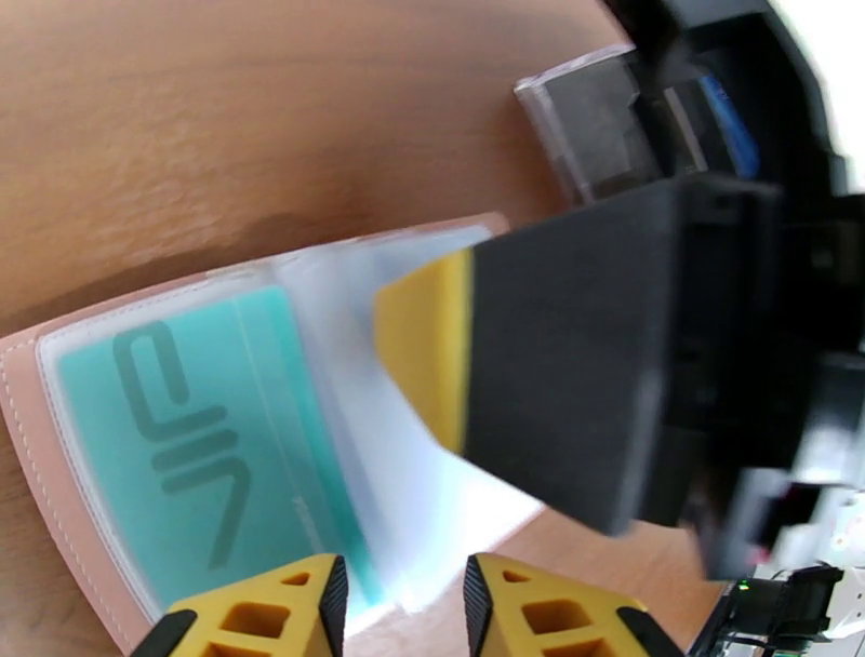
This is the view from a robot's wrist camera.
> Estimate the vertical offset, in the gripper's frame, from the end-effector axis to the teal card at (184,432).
Up 2.7 cm.
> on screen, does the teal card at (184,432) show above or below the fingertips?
Above.
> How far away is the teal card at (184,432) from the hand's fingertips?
About 5.9 cm.
